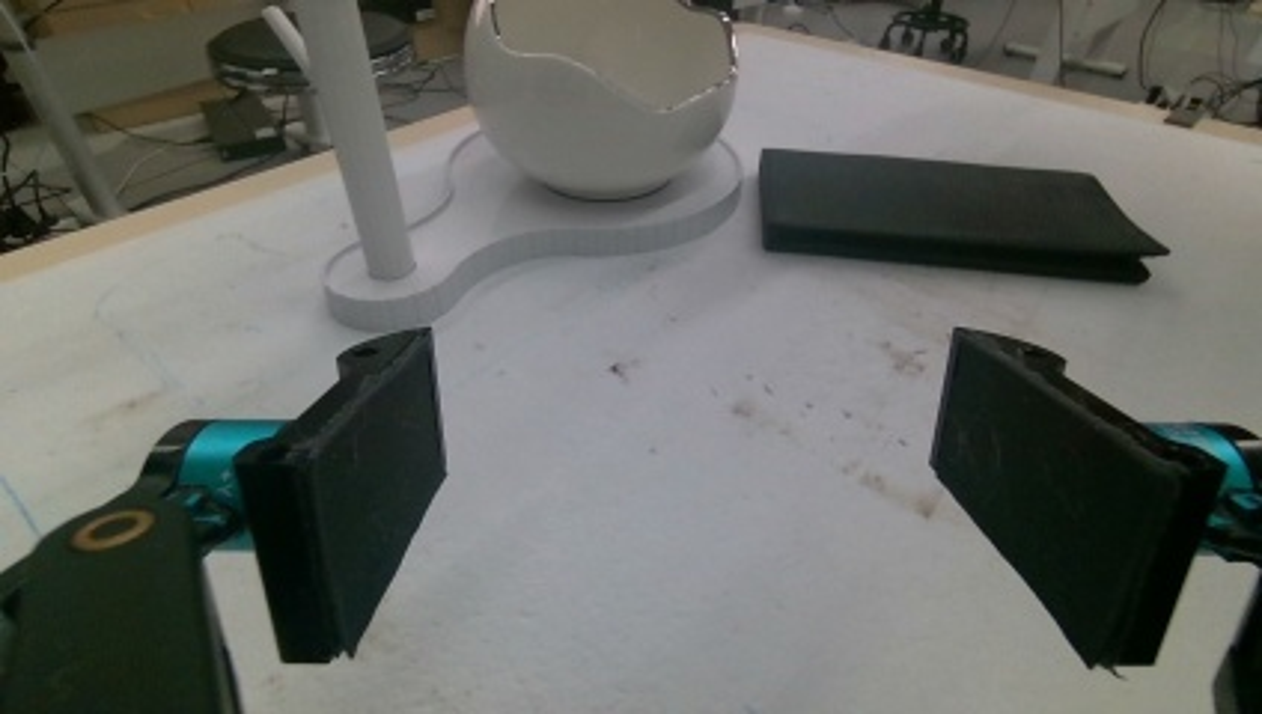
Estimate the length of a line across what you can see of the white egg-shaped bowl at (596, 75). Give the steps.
Real span: about 12.2 cm
Edge pixels: (471, 99), (730, 99)
Span in pixels = 730 - 471 = 259 px
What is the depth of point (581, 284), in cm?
30.1
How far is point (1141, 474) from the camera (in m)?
0.064
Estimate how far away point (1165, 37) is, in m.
2.259
